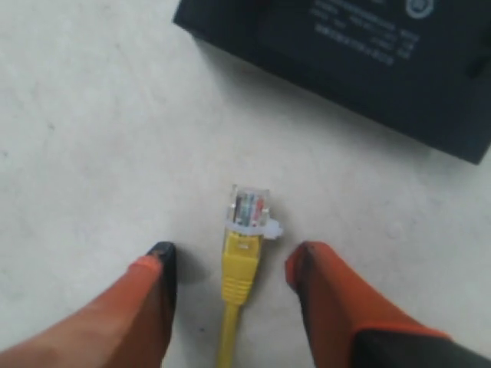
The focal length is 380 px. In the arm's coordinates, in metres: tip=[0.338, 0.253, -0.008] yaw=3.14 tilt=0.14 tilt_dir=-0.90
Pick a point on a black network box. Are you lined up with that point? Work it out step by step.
Black network box: pixel (406, 63)
Going straight down, the gripper lands at: (242, 268)
Offset right in the image ≈ 0.039 m
Offset up in the image ≈ 0.063 m
Image right, in the arm's axes = (cos(yaw), sin(yaw)) = (cos(3.14), sin(3.14)) = (-1.000, 0.002)
Image up, in the arm's axes = (-sin(yaw), cos(yaw)) = (-0.002, -1.000)
Move = offset right * image right + offset up * image up = 0.039 * (-1.000, 0.002) + 0.063 * (-0.002, -1.000) = (-0.039, -0.063) m
Goal = tip + move = (0.338, 0.253) + (-0.039, -0.063) = (0.299, 0.190) m
Length of the move = sqrt((-0.039)^2 + (-0.063)^2) = 0.074 m
Lined up (within 0.02 m)? 0.074 >= 0.02, so no
